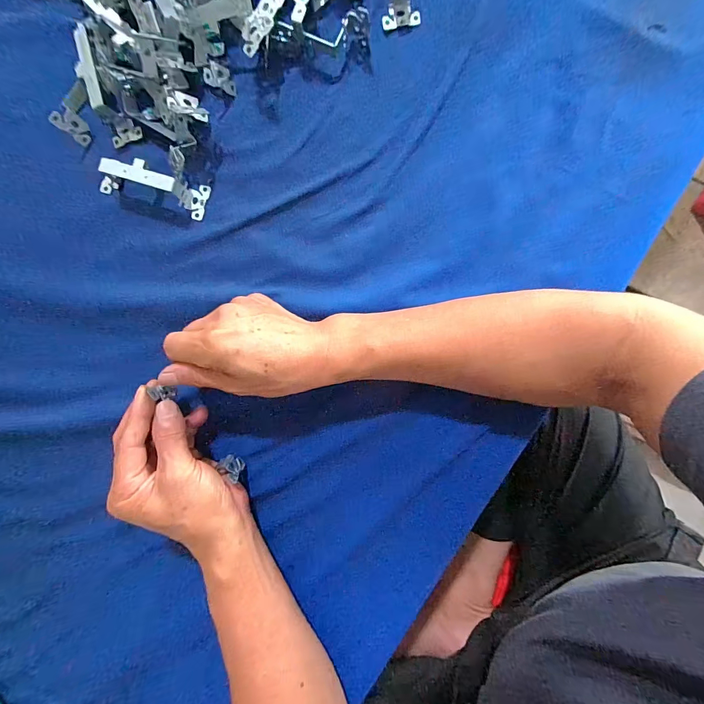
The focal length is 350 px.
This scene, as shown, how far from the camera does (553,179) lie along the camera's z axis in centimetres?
30.4

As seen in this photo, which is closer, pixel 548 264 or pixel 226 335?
pixel 226 335

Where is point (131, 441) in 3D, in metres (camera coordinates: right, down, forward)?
(-0.167, 0.068, 0.269)

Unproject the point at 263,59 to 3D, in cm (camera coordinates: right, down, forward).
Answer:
(-8.0, -26.3, 31.8)

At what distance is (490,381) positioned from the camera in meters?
0.266

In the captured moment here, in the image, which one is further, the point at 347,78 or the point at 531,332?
the point at 347,78

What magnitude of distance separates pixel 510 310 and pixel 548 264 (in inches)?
3.56

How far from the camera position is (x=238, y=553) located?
0.284m

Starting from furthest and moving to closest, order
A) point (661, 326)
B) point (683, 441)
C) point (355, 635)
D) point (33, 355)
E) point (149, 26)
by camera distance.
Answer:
1. point (33, 355)
2. point (355, 635)
3. point (149, 26)
4. point (661, 326)
5. point (683, 441)

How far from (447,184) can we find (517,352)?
0.533 ft

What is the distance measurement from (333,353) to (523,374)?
139 mm

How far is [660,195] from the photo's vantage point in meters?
0.294

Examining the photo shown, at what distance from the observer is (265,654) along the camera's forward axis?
0.282 metres

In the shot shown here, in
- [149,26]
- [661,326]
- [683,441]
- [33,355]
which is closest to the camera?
[683,441]

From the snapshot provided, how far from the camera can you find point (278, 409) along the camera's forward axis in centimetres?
34.3

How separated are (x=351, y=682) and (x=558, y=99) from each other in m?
0.554

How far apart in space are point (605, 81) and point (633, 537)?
0.449 m

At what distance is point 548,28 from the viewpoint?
0.299m

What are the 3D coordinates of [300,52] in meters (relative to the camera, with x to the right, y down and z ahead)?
(-0.046, -0.266, 0.314)

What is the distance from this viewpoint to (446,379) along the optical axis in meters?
0.277

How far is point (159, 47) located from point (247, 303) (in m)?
0.231

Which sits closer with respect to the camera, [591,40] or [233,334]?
[233,334]

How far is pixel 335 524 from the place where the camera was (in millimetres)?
345
